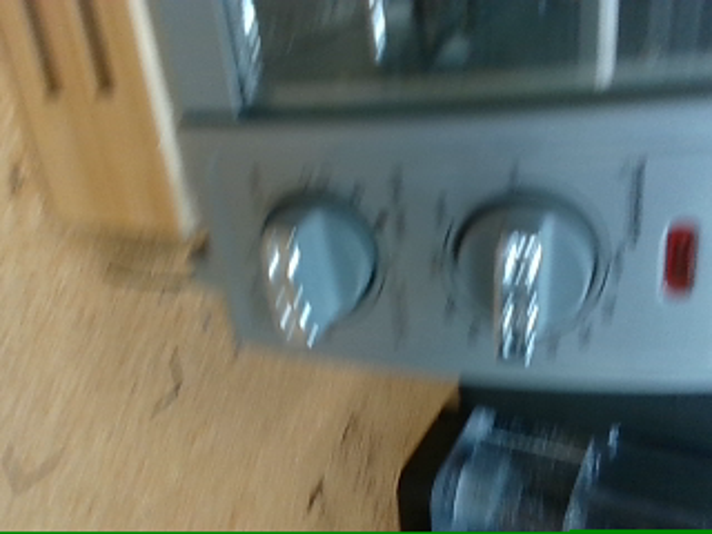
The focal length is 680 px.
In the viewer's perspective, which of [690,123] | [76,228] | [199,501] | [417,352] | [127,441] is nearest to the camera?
[690,123]

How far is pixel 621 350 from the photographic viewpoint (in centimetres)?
18.8

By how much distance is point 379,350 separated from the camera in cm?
21.3

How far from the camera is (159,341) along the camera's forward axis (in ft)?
1.013

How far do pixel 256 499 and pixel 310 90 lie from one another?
0.893 ft

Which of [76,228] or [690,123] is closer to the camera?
[690,123]

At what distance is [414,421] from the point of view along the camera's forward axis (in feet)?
1.908

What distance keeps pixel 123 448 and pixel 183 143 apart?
153 mm

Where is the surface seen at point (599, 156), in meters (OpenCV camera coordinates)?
(0.057, -0.026, 0.168)

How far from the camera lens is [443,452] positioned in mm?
581

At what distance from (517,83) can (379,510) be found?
1.429ft

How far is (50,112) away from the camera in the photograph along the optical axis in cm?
23.0

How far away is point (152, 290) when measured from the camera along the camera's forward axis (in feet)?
0.988

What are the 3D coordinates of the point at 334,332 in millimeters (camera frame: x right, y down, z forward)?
(-10, 22, 217)

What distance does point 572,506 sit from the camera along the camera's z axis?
541 millimetres

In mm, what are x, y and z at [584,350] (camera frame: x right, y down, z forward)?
(61, 24, 190)

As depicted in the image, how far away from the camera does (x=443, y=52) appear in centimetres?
17.9

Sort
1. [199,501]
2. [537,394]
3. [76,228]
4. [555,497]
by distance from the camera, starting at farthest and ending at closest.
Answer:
[537,394], [555,497], [199,501], [76,228]

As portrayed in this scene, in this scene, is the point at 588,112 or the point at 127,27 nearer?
the point at 588,112

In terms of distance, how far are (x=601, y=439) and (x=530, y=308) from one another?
0.484 meters

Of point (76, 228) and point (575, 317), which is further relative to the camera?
point (76, 228)

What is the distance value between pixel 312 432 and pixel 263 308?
231mm

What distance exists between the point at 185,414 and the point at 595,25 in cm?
25.3
